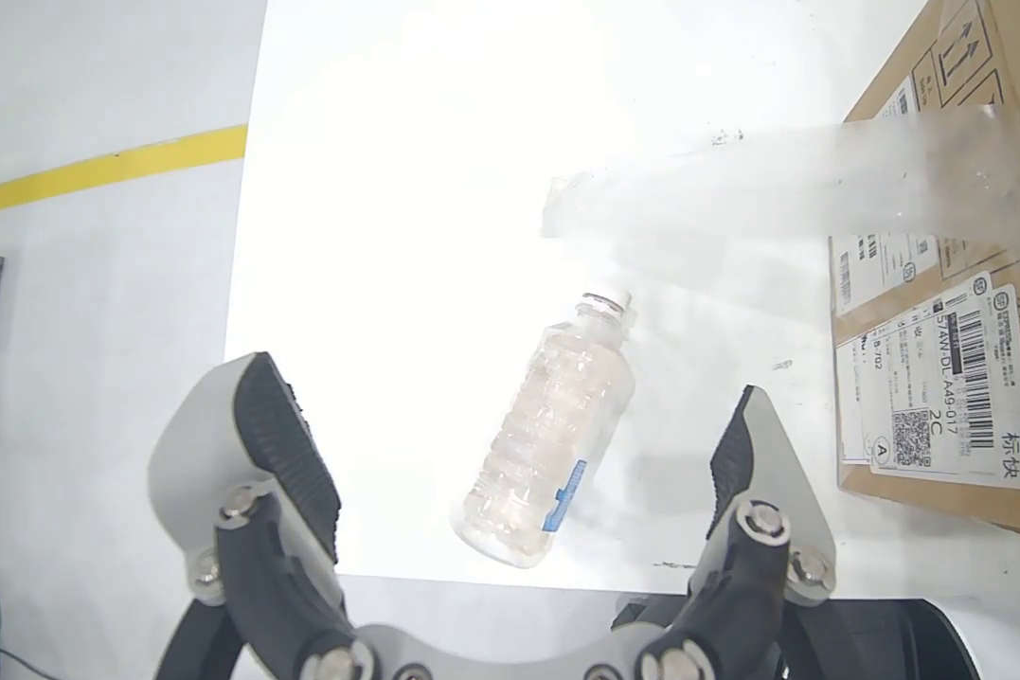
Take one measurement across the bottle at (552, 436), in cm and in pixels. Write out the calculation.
Physical size: about 17.1 cm
Opposite edges: (496, 558), (621, 292)
Apparent size = sqrt((621 - 496)^2 + (558 - 292)^2) = 294 px
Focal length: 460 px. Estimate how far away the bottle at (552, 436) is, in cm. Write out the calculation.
Distance from the camera = focal length * physical size / apparent size = 460 * 17.1 / 294 = 26.8 cm
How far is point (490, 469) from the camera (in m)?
0.275
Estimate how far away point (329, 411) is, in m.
0.355
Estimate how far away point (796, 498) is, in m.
0.087
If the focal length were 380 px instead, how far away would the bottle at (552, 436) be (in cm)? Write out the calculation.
Distance from the camera = focal length * physical size / apparent size = 380 * 17.1 / 294 = 22.1 cm
